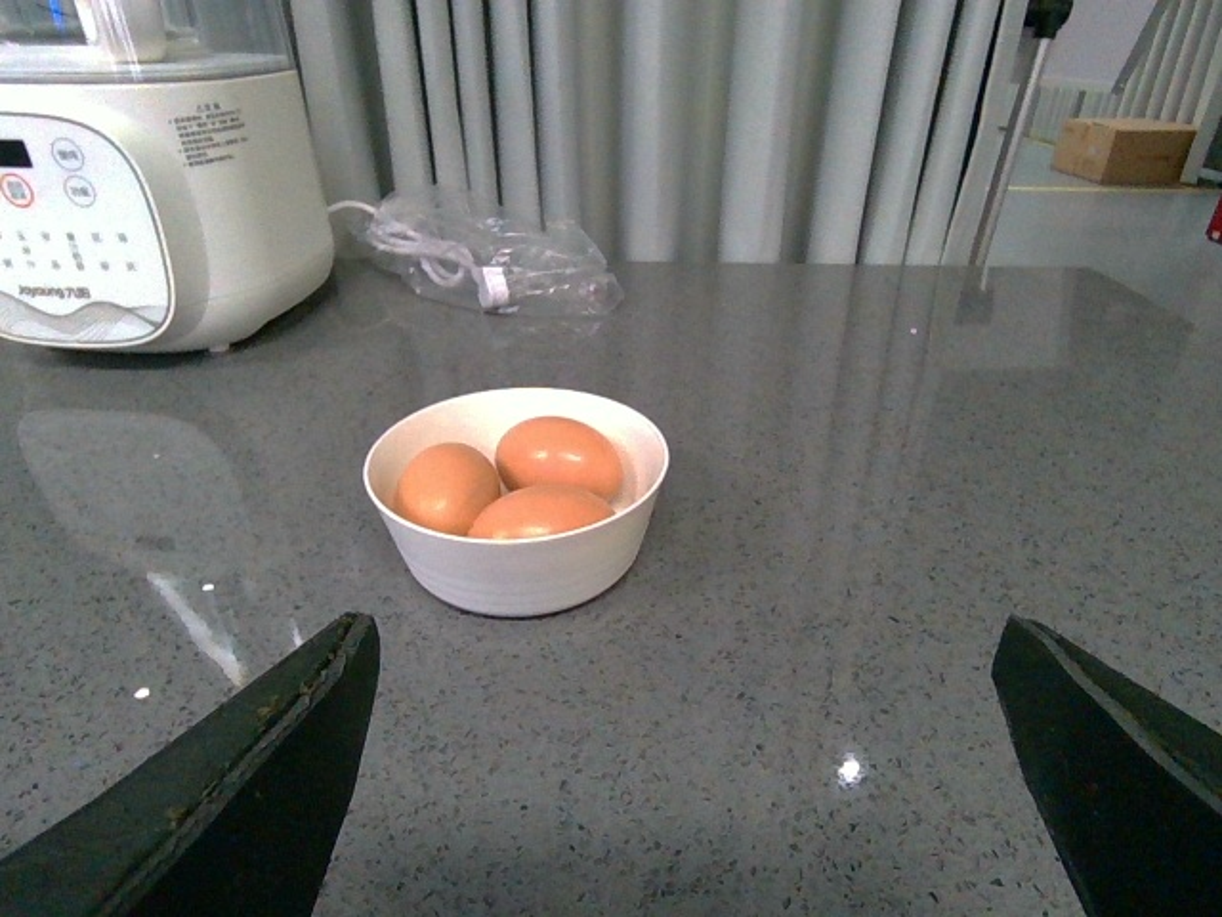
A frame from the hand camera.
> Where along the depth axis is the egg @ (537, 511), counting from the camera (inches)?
10.7
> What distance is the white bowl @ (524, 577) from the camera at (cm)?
26.3
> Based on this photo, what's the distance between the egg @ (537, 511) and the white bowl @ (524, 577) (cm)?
2.4
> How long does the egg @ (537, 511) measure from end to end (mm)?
48
